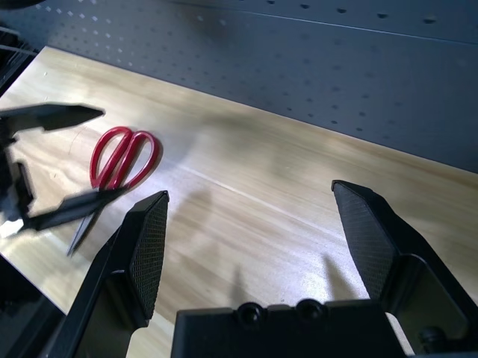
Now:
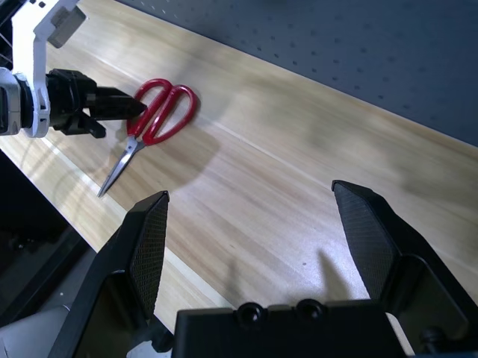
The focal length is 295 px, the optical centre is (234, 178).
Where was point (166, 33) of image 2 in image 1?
[124, 81]
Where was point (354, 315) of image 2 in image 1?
on the gripper
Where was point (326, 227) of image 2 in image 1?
[300, 259]
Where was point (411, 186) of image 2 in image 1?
hidden
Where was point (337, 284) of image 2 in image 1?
hidden
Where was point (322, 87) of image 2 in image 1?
[278, 118]
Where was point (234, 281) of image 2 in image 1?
hidden
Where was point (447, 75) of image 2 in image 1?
[387, 99]
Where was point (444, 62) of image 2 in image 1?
[381, 88]
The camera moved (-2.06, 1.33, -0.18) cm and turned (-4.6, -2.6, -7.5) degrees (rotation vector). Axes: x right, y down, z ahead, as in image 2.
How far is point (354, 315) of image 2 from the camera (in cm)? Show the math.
Match in image 1: it moves with the camera, so can't triangulate
Estimated depth ≈ 6.4 cm
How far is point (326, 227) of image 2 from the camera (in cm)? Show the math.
Match in image 1: (300, 259)
Lens distortion: small
With the camera's turn undone = (300, 259) rotated by (4.6, 2.6, 7.5) degrees = (303, 243)
Parallax in x = 303 − 326 = -23 px
Pixels from centre = 303 − 234 = 69 px
Depth = (focal length × move right − pixels from centre × move ahead) / parallax = (295 × (-2.06) − 69 × (-0.18)) / (-23) = (-607.7 − (-12.42)) / (-23) = -595.28 / (-23) = 25.9 cm
